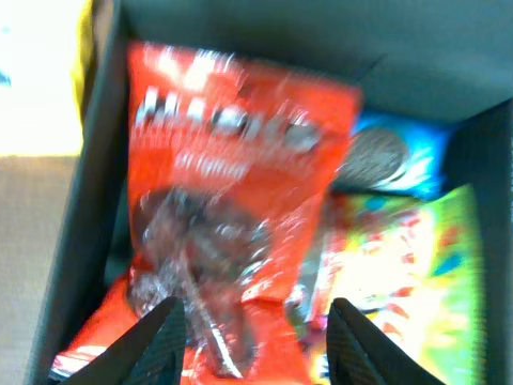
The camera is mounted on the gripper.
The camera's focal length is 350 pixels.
Query: Tell me which way, left or right, the TCP should go for the blue cookie packet at (390, 160).
Result: Right
Query: I'm teleoperating. How do I nudge the gripper in its own frame to get to the red snack packet at (219, 182)?
Result: 0.01 m left, then 0.01 m up, then 0.07 m forward
Query: How far forward must the end effector still travel before its fingertips draw level with the blue cookie packet at (390, 160)?
Result: 0.11 m
